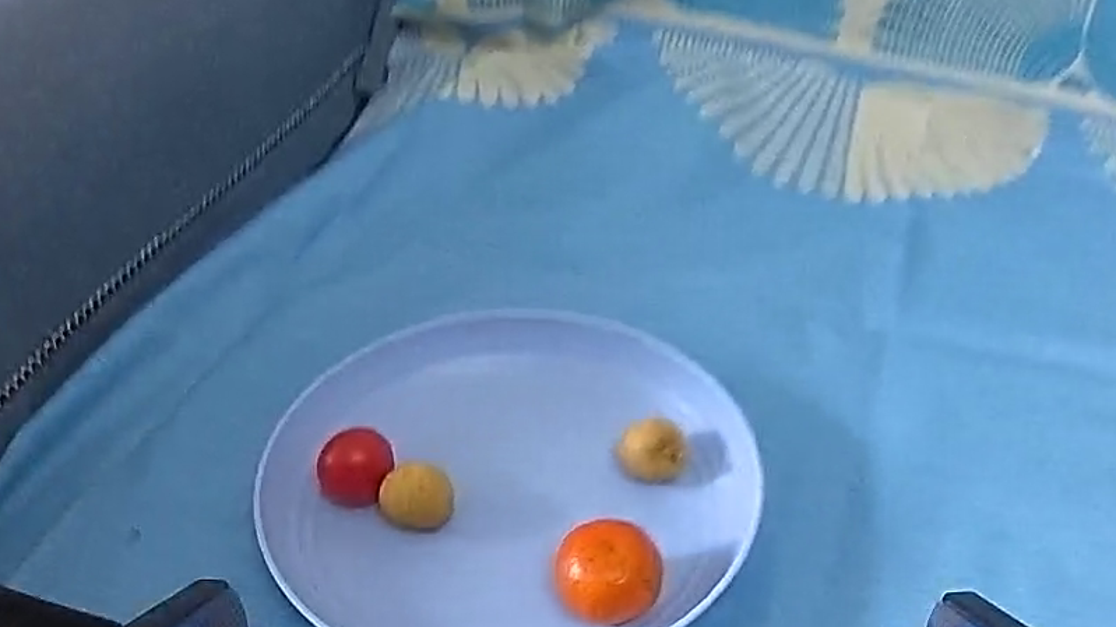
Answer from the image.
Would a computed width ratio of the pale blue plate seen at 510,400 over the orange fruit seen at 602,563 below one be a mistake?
yes
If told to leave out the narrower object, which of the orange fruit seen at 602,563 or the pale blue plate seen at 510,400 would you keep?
the pale blue plate
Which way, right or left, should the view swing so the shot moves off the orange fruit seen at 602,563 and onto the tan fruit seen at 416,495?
left
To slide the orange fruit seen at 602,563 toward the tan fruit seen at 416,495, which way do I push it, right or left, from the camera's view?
left
